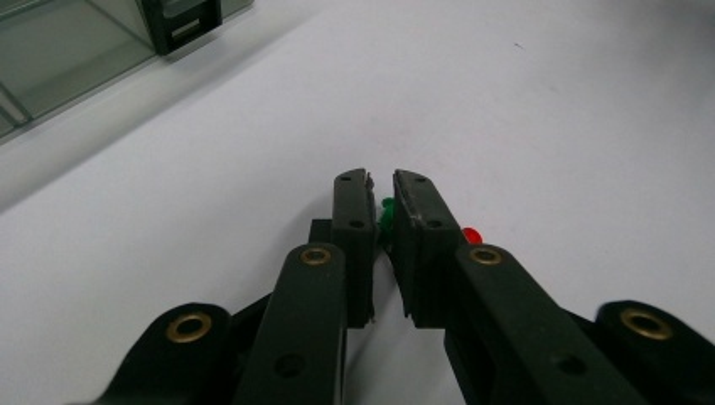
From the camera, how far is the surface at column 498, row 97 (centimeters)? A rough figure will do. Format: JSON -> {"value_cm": 15}
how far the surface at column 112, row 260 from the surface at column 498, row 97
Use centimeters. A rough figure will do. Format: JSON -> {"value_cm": 15}
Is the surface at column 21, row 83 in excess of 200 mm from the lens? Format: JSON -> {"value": false}
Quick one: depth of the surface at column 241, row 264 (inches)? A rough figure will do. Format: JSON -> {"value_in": 4}
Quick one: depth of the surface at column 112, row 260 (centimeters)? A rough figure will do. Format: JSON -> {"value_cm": 10}
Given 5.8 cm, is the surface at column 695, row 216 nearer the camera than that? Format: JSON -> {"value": false}
